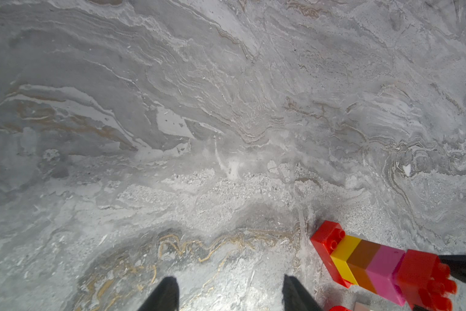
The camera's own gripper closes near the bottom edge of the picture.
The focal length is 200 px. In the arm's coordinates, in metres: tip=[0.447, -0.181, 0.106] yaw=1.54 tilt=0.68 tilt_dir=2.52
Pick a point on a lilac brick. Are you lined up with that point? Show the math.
Lilac brick: pixel (383, 267)
Spot straight below the gripper: (188, 243)
Gap right in the picture ≈ 0.157 m
Gap up in the picture ≈ -0.020 m
Picture right, in the arm's axes = (cos(yaw), sin(yaw)) = (cos(1.54), sin(1.54)) = (0.031, 1.000)
Picture up, in the arm's axes = (-sin(yaw), cos(yaw)) = (-1.000, 0.031)
Move = gap right · picture right + gap up · picture up = 0.157 · (0.031, 1.000) + (-0.020) · (-1.000, 0.031) = (0.025, 0.156) m
New position = tip + move = (0.447, -0.181) + (0.025, 0.156) = (0.472, -0.025) m
Length of the move = √(0.025² + 0.156²) = 0.158 m
Lined up (within 0.02 m)? 0.158 ≥ 0.02, so no
